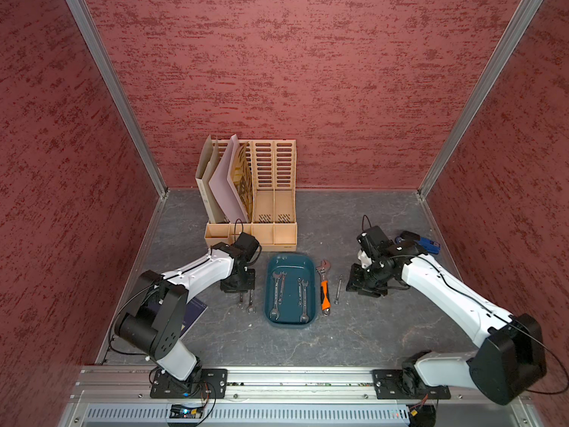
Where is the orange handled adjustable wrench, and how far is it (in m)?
(326, 303), 0.896 m
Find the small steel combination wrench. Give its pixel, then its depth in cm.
(336, 302), 90.6 cm
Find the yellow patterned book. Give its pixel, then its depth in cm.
(240, 153), 98.7 cm
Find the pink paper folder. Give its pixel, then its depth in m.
(220, 183), 0.909 m
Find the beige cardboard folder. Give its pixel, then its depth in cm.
(204, 173), 85.3 cm
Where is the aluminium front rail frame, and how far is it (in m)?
(256, 406), 0.745 m
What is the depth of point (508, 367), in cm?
40.7
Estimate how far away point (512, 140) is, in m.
0.799
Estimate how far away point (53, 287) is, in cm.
67.3
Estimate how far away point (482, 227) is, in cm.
91.8
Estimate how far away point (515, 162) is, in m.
0.790
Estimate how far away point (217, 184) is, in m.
0.895
